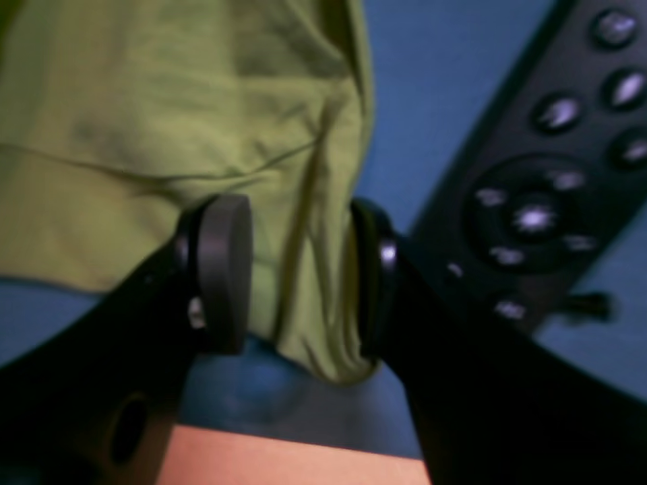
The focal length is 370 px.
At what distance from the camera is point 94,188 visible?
4.81 inches

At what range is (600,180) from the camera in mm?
94

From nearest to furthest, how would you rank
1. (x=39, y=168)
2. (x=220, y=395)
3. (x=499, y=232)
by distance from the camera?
(x=499, y=232) → (x=39, y=168) → (x=220, y=395)

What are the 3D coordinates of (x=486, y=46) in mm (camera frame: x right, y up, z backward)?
(43, 52, -102)

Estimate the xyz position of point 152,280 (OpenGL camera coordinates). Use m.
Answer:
(-0.037, -0.008, -0.077)

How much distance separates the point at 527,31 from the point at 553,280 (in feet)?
0.21

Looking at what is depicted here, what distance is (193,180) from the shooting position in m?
0.11

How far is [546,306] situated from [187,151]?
0.11m

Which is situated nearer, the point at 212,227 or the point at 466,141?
the point at 212,227

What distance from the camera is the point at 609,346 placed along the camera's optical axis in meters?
0.11

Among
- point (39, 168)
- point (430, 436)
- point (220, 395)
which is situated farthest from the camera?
point (220, 395)

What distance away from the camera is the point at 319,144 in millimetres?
104

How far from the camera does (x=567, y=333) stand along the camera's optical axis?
11.4 centimetres

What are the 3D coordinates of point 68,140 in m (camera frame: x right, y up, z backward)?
(-0.087, 0.035, -0.119)

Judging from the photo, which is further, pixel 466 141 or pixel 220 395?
pixel 220 395

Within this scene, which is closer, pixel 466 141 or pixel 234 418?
pixel 466 141

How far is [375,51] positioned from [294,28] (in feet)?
0.08

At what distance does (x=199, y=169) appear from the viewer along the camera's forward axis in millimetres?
110

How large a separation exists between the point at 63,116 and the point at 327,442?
150 millimetres

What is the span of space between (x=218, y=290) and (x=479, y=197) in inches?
2.82

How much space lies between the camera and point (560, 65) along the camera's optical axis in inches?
3.59

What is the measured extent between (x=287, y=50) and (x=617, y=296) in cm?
11.5

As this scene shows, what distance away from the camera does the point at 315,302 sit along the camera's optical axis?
10.3 centimetres
